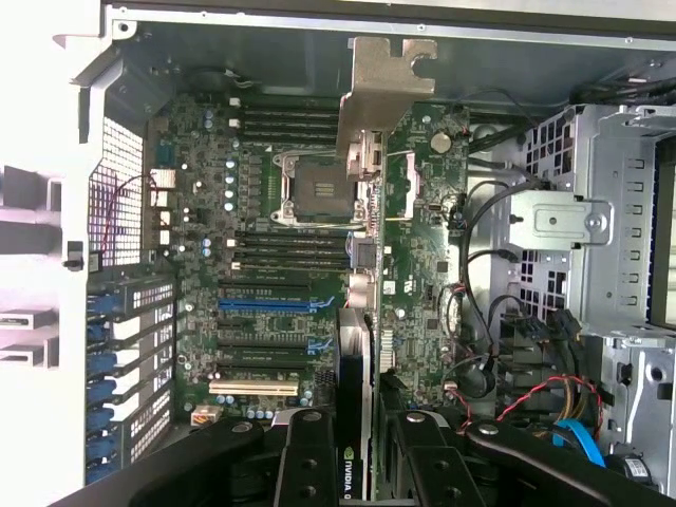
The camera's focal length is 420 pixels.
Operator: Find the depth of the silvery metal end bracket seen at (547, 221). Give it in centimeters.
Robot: About 33.8 cm from the camera.
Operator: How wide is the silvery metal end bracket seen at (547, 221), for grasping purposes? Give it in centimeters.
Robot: I'd put it at 4.8 cm.
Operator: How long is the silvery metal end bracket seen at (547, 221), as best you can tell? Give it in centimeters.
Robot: Roughly 8.4 cm.
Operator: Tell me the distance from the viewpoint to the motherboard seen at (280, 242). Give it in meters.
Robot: The depth is 0.411 m.
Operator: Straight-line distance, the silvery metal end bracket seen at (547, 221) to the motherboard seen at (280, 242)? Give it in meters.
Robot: I get 0.240 m.
